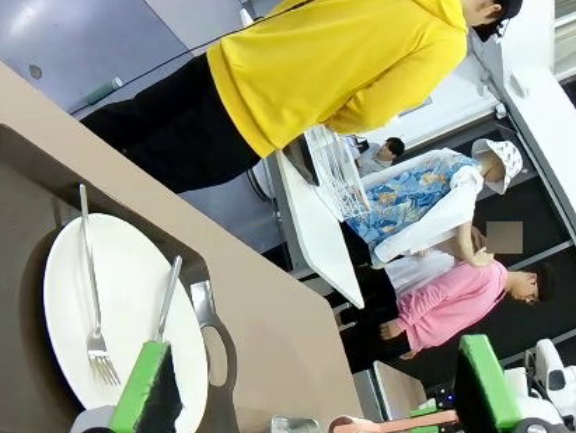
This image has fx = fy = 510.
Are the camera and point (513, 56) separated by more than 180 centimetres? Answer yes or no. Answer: Yes.
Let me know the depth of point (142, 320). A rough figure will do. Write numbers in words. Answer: Fifty-four centimetres.
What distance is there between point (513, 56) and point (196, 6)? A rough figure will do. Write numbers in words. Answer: Two hundred sixty-six centimetres.
